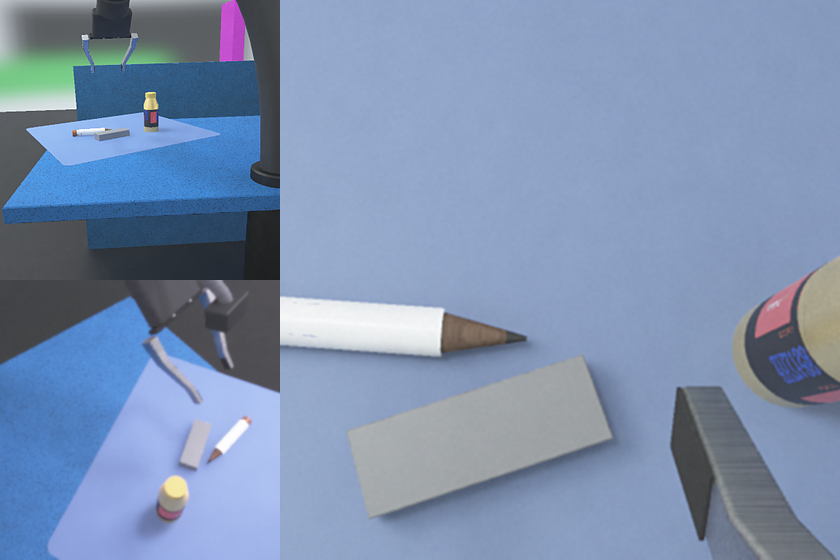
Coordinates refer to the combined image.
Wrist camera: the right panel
(1) Wrist camera view: which way, up or down, to aim the gripper at the block seen at <477, 435>?
Options: up | down
Solution: down
(2) Quick one: lateral offset from the jaws to the block seen at <477, 435> in centimetres?
Solution: Right 0.2 cm
(3) Compute the depth of the bottle seen at <825, 334> in camera coordinates.
Options: 21.6 cm | 14.4 cm
Solution: 21.6 cm
(4) How far to the side of the end effector does the bottle seen at <825, 334> lie?
Options: right 10.5 cm | left 10.5 cm
Solution: right 10.5 cm
(5) Advance the TCP 7 cm along its approach direction: would it remain short of the block seen at <477, 435>?
Options: Yes | No
Solution: Yes
